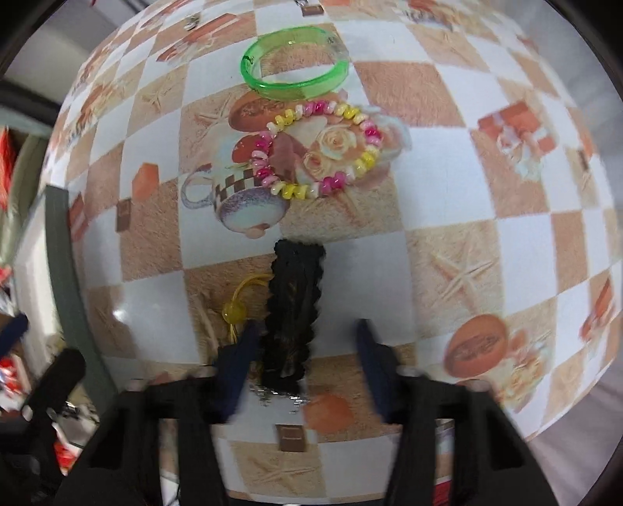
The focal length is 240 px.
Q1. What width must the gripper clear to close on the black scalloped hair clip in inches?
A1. Approximately 1.0 inches.

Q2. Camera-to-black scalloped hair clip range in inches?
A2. 4.6 inches or so.

